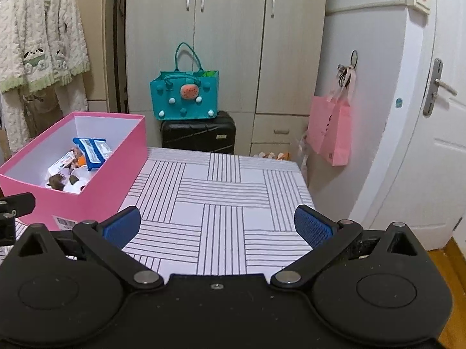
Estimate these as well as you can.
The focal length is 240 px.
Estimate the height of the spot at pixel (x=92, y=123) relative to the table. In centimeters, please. 8.1 cm
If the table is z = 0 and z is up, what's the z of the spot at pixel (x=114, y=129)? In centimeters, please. 6.9 cm
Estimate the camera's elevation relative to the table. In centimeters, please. 28.8 cm
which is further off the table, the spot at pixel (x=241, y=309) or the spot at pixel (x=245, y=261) the spot at pixel (x=241, y=309)
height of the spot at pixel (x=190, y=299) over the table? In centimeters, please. 22.9 cm
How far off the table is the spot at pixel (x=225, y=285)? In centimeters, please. 22.8 cm
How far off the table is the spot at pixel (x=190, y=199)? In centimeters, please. 0.0 cm
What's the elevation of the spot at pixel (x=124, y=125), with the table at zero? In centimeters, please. 8.1 cm
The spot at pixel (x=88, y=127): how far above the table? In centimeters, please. 6.9 cm
